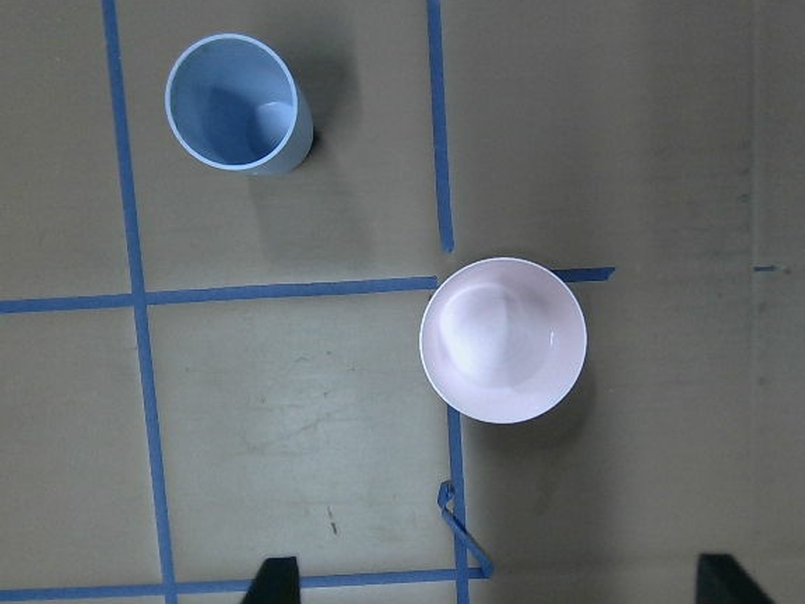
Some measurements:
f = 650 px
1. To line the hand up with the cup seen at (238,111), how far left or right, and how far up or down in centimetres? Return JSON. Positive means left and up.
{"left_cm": 17, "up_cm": 18}
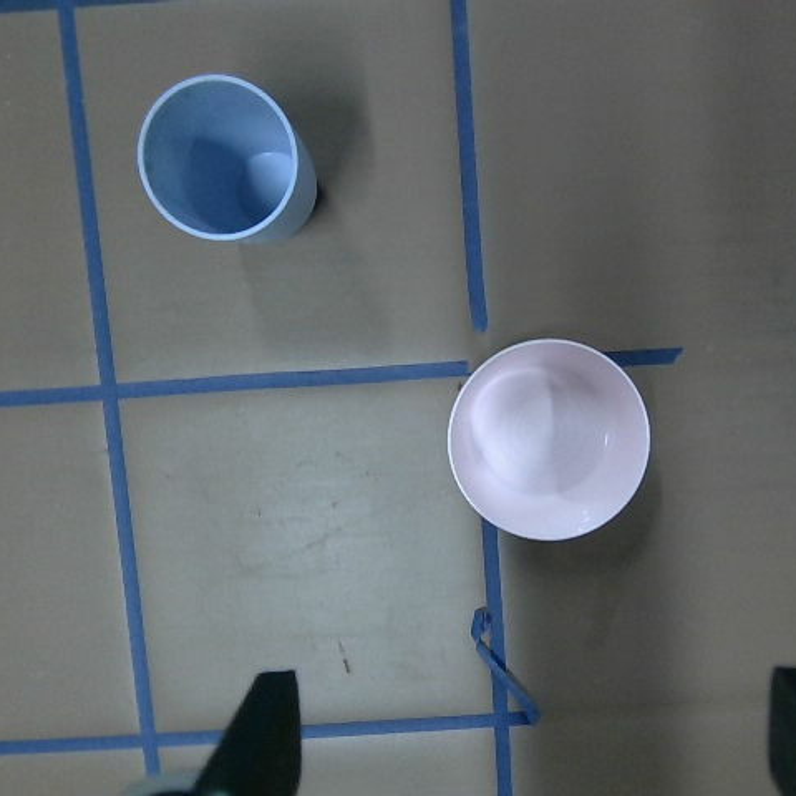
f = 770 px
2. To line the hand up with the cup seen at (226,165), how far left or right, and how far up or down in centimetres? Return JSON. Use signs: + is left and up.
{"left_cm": 16, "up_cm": 17}
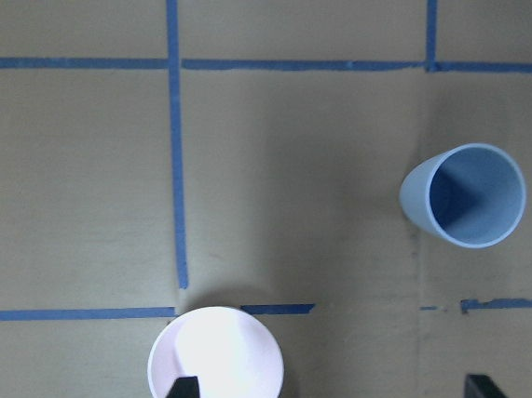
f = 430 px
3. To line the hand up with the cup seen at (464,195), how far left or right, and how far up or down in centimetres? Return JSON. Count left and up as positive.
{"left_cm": -14, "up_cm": 6}
